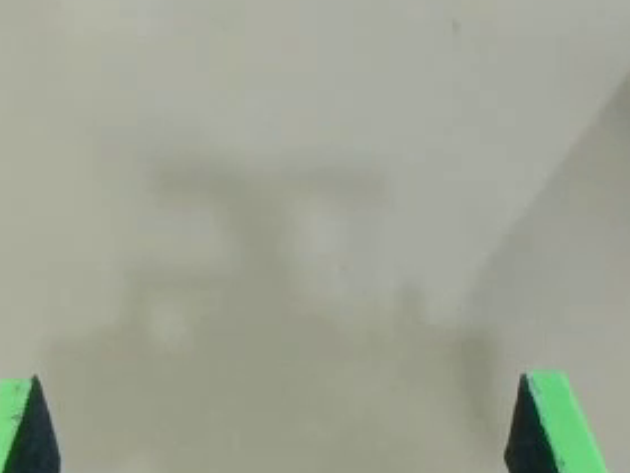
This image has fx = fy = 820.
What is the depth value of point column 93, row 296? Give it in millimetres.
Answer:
Depth: 281 millimetres.
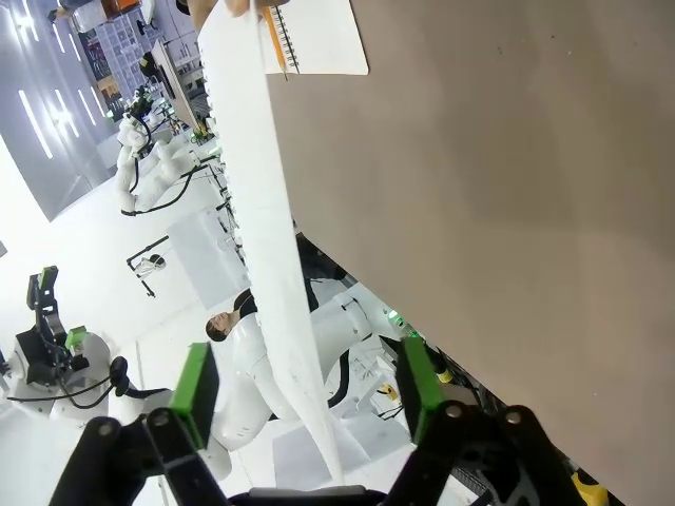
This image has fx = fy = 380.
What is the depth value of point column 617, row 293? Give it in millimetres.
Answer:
Depth: 188 millimetres.
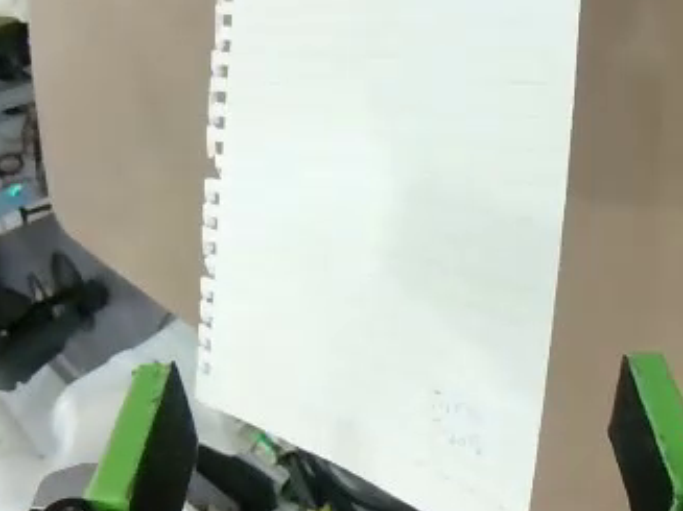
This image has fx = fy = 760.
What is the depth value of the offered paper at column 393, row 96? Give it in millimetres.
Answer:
Depth: 194 millimetres.
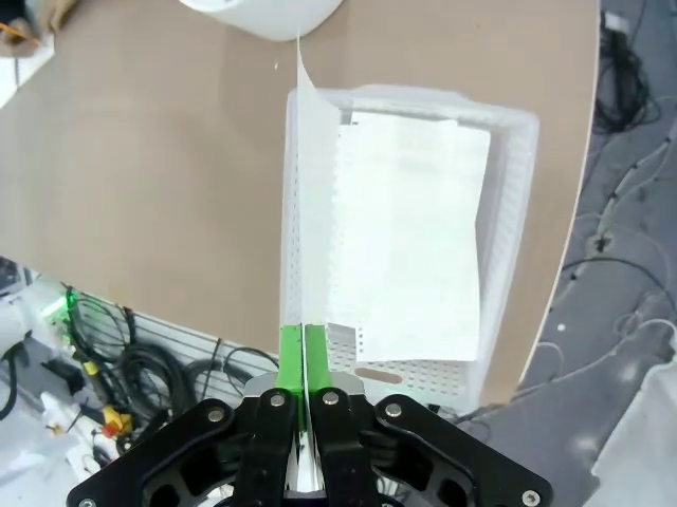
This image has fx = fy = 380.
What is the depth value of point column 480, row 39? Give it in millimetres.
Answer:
Depth: 318 millimetres.
